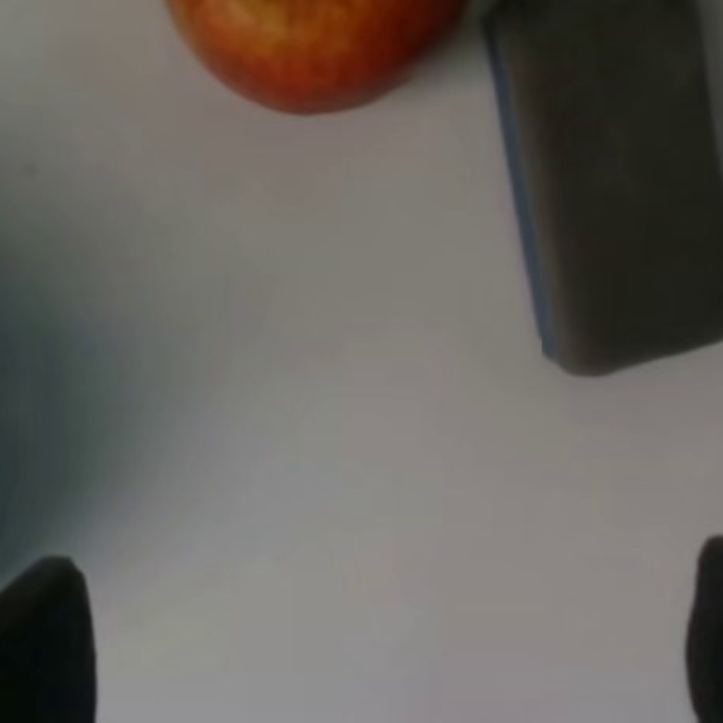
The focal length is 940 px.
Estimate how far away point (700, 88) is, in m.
0.26
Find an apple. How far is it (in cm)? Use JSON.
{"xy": [311, 28], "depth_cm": 20.8}
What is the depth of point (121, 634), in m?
0.27
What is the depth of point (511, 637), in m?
0.29
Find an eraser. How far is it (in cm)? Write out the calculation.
Pixel: (616, 169)
Opposite edges: (510, 183), (717, 149)
Size in the image = √((717 − 510)² + (183 − 149)²) = 210 px
Physical size ≈ 5.5 cm
Depth = focal length × physical size / size in the image = 940 × 5.5 / 210 = 24.6 cm
